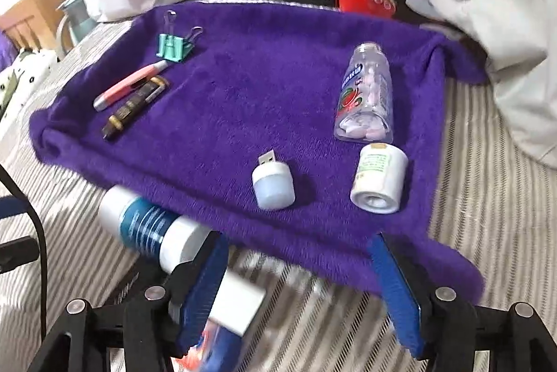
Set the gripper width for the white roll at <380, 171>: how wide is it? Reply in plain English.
I'd estimate 0.027 m.
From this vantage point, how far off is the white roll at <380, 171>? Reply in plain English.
The camera is 0.150 m from the white roll at <380, 171>.
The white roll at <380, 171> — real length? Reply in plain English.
Estimated 0.040 m.
